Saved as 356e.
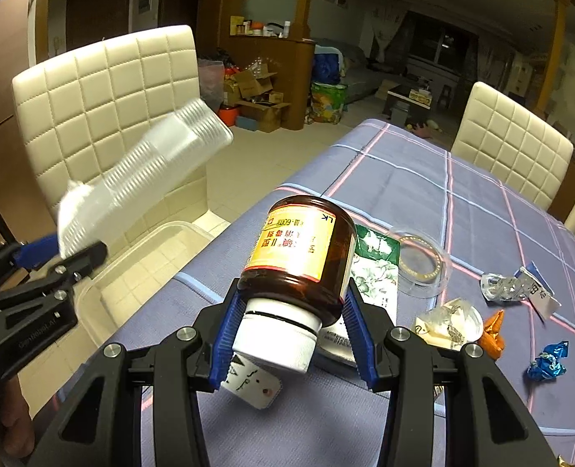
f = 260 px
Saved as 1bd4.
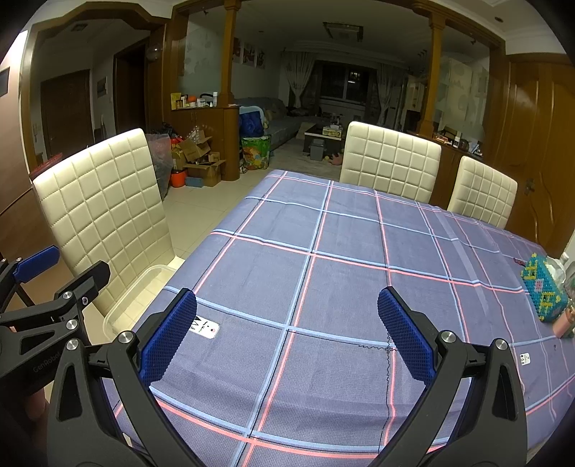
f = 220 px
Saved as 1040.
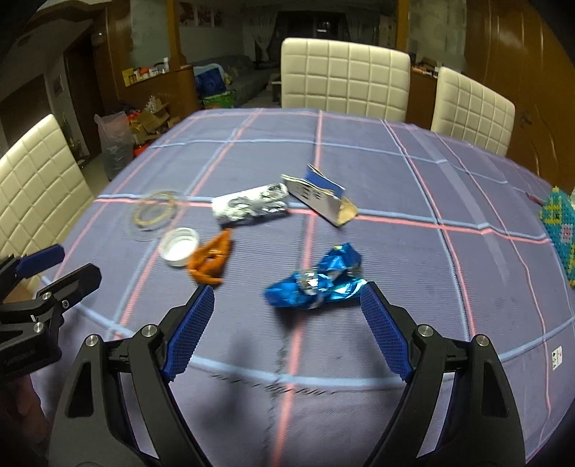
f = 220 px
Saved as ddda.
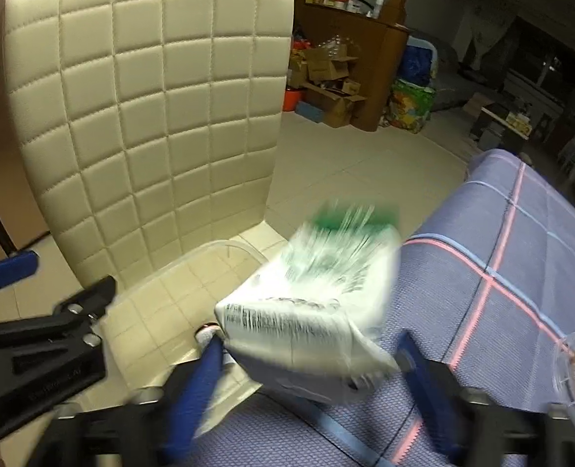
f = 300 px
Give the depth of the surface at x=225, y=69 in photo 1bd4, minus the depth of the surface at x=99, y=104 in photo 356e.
58.1 in

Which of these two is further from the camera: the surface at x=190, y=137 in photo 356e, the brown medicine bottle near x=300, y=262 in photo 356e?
The surface at x=190, y=137 in photo 356e

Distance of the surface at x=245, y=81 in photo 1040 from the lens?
121.8 in

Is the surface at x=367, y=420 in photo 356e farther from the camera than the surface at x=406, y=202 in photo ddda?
No

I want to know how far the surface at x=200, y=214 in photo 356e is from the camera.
27.4 in

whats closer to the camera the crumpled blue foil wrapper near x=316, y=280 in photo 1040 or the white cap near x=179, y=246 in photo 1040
The crumpled blue foil wrapper

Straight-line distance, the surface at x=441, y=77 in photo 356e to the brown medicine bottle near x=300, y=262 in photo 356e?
248.4 in

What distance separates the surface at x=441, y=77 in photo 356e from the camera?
162.9 in

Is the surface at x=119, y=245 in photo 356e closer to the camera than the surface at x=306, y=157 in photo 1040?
No

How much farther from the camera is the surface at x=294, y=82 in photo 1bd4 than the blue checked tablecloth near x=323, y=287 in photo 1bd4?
183.8 in

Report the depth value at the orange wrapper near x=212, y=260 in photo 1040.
7.1 in

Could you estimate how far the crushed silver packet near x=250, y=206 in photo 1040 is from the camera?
8.3 in

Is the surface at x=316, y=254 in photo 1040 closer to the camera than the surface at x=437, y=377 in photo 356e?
No

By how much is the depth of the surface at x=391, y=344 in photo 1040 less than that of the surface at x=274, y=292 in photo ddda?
1.2 in

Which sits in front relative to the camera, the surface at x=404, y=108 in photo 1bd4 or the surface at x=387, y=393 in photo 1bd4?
The surface at x=387, y=393 in photo 1bd4

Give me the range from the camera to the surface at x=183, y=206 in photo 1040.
9.6 in

